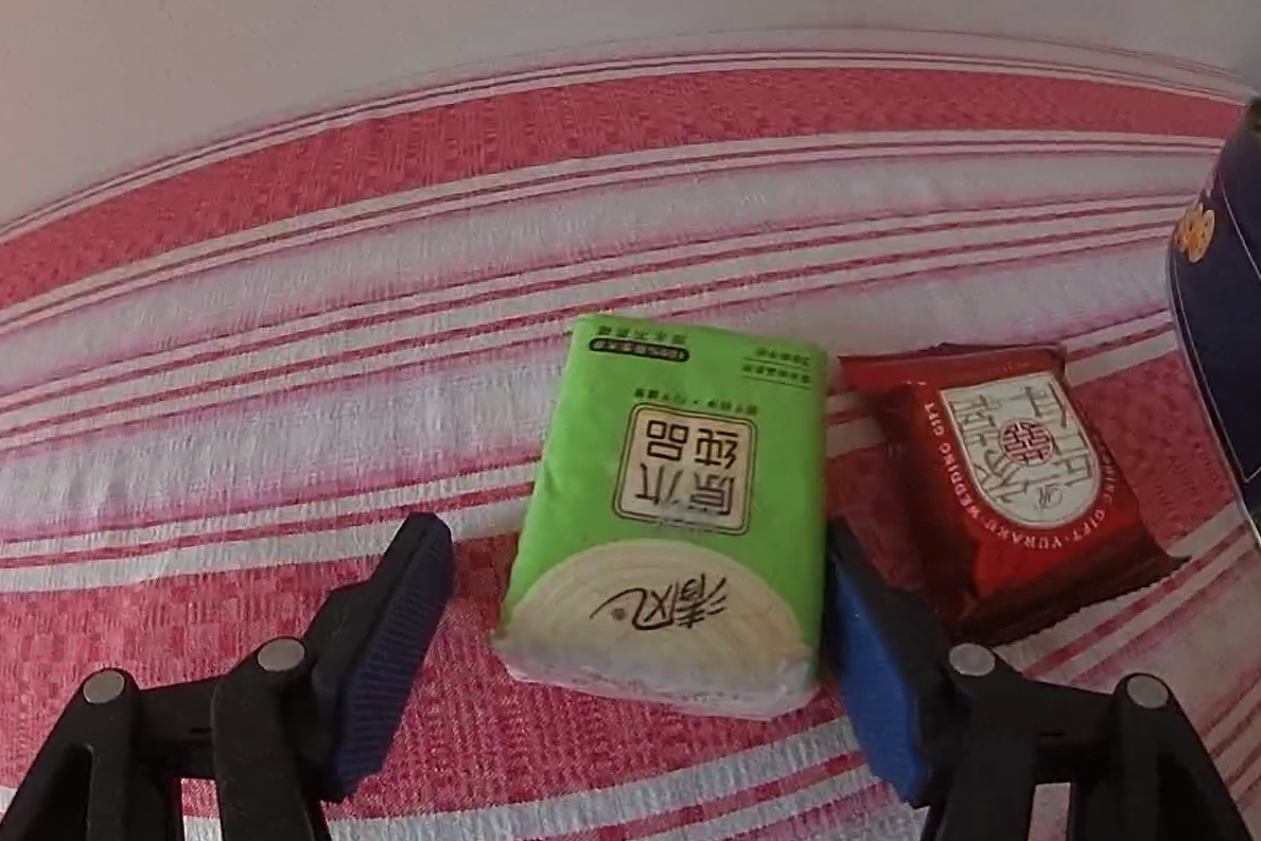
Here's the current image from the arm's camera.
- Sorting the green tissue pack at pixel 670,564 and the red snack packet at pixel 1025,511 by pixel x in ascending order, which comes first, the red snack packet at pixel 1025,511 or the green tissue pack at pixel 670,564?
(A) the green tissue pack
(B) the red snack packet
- A
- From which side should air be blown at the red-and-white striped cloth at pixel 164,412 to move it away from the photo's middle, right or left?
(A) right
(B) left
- A
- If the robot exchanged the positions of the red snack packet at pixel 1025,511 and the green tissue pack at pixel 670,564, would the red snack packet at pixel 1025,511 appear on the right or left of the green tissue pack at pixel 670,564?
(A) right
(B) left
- B
